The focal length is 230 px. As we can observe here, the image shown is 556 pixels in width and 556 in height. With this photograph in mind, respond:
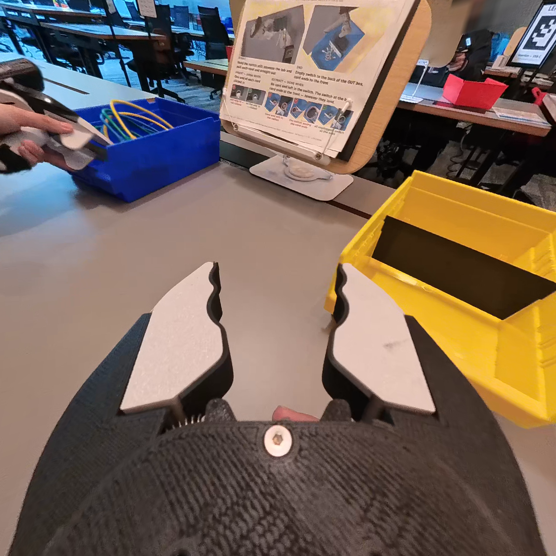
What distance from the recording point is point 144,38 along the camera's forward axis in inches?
98.04

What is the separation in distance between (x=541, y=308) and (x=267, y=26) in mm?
591

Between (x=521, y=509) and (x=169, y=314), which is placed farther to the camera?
(x=169, y=314)

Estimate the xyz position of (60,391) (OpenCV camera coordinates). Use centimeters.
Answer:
(-20.5, 10.7, 22.1)

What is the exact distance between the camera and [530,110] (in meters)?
1.315

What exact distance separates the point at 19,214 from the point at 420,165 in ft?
7.278

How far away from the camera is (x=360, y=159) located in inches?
15.13

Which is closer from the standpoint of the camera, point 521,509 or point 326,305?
point 521,509

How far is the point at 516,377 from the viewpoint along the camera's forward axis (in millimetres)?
233

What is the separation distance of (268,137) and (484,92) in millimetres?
1491

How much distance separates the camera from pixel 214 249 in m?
0.374

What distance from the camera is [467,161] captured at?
6.647 ft

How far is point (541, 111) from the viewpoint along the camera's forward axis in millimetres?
1375

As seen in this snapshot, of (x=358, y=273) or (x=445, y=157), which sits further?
(x=445, y=157)

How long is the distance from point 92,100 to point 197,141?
0.546 m

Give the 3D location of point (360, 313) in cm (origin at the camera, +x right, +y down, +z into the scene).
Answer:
(3.2, 1.4, 9.0)

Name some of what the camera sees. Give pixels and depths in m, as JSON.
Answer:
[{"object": "red folded box", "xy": [472, 90], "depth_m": 1.204}, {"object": "blue bin", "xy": [156, 159], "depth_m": 0.437}, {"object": "yellow bin", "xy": [451, 346], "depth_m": 0.283}, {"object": "white stand", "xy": [301, 177], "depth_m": 0.554}, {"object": "person", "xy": [472, 54], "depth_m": 1.395}, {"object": "black panel", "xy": [460, 268], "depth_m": 0.302}]

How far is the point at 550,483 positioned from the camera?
0.658 feet
